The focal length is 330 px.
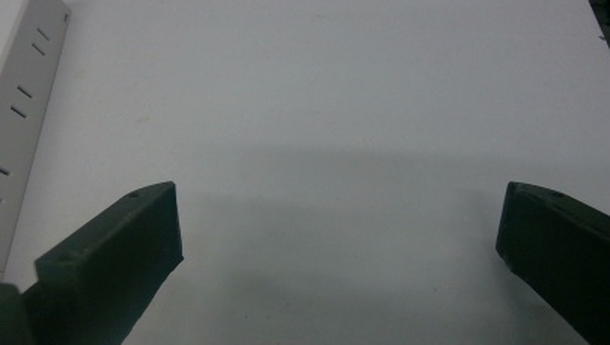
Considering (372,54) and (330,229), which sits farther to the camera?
(372,54)

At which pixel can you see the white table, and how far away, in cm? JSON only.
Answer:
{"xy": [348, 104], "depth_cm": 13.9}

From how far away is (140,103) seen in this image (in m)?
0.16

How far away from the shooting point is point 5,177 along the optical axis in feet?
0.43

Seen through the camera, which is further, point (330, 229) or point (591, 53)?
point (591, 53)

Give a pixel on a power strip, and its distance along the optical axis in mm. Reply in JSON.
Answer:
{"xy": [23, 119], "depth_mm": 148}

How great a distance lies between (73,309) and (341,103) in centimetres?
11.4

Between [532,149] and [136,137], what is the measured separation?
16.1cm

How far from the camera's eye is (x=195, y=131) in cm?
14.3

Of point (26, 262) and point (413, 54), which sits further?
point (413, 54)

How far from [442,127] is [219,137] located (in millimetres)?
91

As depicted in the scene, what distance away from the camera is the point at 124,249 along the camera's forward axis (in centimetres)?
6.7

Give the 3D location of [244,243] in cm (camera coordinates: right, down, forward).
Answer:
(-2.1, 2.5, 11.5)

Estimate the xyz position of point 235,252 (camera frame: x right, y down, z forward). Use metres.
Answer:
(-0.024, 0.028, 0.113)

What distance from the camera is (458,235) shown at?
10.6 centimetres

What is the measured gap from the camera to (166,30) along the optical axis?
0.602 ft

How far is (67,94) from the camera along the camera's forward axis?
0.17 m

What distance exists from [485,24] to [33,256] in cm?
21.4

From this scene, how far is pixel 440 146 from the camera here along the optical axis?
0.12m
